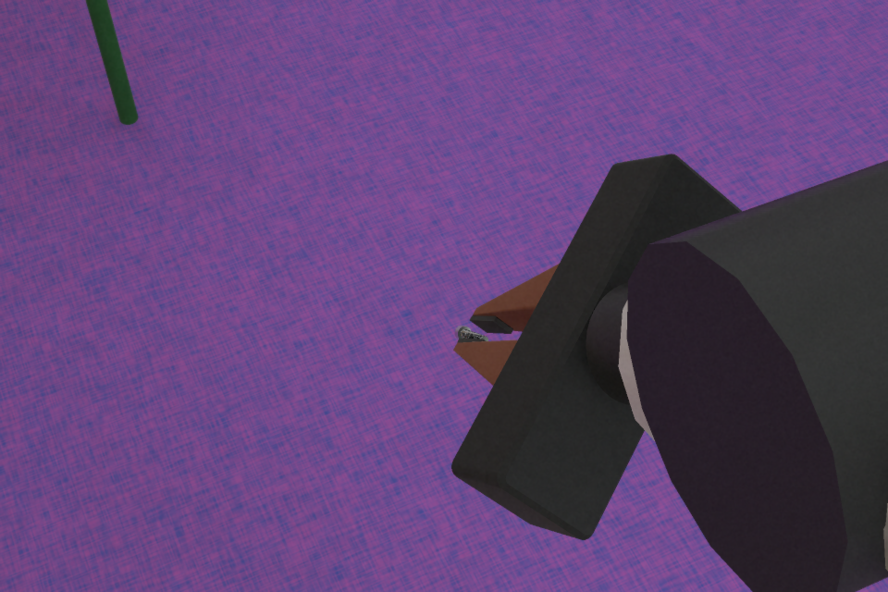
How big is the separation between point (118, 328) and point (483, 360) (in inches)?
50.20

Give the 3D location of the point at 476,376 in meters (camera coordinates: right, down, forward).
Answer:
(0.043, 0.104, 1.629)

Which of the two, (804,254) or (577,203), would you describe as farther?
(577,203)

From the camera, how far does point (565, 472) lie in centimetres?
40.6

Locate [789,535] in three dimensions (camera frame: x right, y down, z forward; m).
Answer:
(0.079, 0.055, 0.289)

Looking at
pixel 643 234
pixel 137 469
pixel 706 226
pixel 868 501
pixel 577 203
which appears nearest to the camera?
pixel 868 501

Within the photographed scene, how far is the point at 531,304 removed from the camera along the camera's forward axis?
46.6 cm

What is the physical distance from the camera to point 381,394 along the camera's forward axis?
1611 mm

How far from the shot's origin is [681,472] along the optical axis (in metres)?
0.34

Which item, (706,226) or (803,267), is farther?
(706,226)

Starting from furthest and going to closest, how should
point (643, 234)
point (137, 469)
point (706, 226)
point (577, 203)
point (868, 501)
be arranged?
1. point (577, 203)
2. point (137, 469)
3. point (643, 234)
4. point (706, 226)
5. point (868, 501)

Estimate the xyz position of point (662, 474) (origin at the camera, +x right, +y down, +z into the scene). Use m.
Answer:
(0.269, 0.220, 1.545)

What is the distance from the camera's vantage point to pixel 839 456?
0.849ft

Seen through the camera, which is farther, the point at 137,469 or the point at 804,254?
the point at 137,469

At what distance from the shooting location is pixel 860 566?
0.27m

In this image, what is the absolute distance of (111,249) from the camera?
1.75 metres

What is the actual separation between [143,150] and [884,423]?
1703 millimetres

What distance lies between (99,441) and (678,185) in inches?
49.94

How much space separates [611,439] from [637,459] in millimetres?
1169

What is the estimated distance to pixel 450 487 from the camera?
1.53 meters

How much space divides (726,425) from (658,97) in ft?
5.53

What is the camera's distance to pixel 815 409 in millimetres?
259

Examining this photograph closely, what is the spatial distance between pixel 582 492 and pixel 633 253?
80 millimetres
